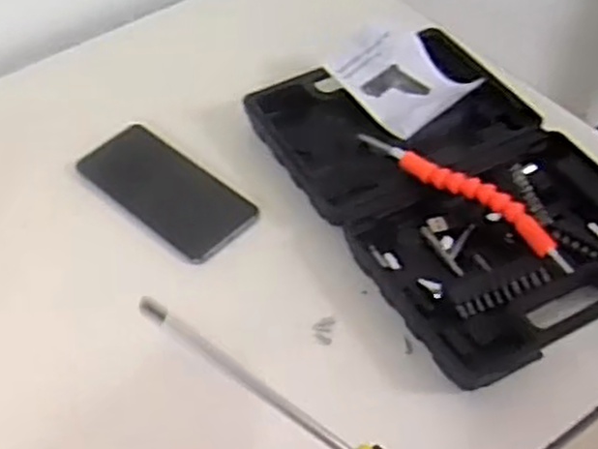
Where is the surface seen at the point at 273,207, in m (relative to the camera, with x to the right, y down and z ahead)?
(-0.021, -0.013, 0.641)

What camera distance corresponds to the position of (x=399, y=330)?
55.6 cm

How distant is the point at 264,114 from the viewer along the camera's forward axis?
678 mm

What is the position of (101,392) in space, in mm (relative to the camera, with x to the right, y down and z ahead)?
(-140, 119, 536)

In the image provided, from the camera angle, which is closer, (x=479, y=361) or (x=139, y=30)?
(x=479, y=361)

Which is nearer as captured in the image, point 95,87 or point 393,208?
point 393,208

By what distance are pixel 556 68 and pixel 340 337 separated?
1.15 m

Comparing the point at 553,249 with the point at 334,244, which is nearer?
the point at 553,249

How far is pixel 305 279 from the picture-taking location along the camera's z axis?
58.9cm

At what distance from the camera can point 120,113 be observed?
0.70 meters

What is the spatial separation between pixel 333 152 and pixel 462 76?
0.14 m

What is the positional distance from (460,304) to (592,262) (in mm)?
104

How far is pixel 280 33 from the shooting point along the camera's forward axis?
0.82 metres

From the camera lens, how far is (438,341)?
535mm

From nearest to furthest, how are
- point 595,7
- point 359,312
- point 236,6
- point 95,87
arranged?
point 359,312 → point 95,87 → point 236,6 → point 595,7

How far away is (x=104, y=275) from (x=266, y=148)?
0.19 meters

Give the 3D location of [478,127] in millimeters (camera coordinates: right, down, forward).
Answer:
(151, -81, 659)

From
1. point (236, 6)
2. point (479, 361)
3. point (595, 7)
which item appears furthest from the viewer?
point (595, 7)

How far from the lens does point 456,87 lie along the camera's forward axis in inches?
27.14

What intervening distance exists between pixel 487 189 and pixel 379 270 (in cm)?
10.2

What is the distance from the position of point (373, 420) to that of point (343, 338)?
0.210ft

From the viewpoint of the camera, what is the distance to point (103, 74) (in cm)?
73.3

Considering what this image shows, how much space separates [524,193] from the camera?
0.60 m
